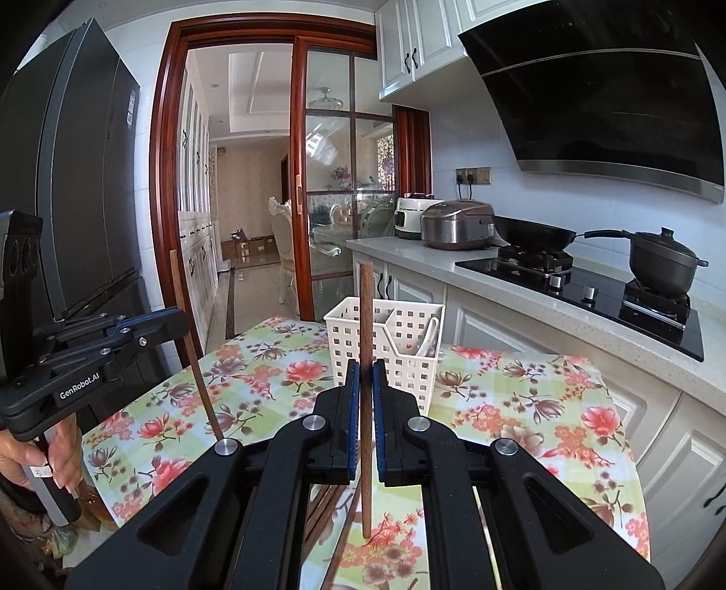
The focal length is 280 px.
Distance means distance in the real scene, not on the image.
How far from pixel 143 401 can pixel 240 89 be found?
3871 millimetres

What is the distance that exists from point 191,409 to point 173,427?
0.05m

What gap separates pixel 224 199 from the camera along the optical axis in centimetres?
498.3

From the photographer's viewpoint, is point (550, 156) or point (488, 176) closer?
point (550, 156)

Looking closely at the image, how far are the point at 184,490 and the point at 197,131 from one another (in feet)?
9.95

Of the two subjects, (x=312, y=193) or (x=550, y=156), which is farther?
(x=312, y=193)

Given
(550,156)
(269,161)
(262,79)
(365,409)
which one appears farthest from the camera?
(269,161)

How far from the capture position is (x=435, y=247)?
1.18m

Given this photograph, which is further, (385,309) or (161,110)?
(161,110)

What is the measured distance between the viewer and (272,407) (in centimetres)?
39.8

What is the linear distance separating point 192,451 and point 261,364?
240 mm

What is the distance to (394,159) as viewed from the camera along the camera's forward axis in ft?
5.34

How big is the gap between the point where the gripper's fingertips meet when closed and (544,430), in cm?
34.7

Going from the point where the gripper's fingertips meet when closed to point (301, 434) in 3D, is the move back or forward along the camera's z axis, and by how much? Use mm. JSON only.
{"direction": "back", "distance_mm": 56}

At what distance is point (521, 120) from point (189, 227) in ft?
7.07

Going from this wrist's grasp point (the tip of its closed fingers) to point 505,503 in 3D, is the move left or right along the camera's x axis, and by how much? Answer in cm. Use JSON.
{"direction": "right", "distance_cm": 3.4}

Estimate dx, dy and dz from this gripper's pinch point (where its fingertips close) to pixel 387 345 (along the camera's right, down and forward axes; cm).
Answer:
(2.7, 1.9, 21.2)

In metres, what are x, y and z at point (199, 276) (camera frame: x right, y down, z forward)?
(-1.402, -0.200, 2.082)

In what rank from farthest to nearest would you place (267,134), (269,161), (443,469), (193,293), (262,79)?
(269,161)
(267,134)
(262,79)
(193,293)
(443,469)

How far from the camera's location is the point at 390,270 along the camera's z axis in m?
1.16

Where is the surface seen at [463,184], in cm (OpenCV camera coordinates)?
(54.3, -63.7, 138.6)

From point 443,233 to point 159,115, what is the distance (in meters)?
1.49

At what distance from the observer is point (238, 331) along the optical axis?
2.29 m

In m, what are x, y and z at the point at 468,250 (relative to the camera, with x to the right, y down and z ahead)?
(0.446, -0.215, 1.139)

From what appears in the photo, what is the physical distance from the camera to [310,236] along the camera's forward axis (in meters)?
1.55

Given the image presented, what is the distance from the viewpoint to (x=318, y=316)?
67.60 inches

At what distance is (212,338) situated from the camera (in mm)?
2133
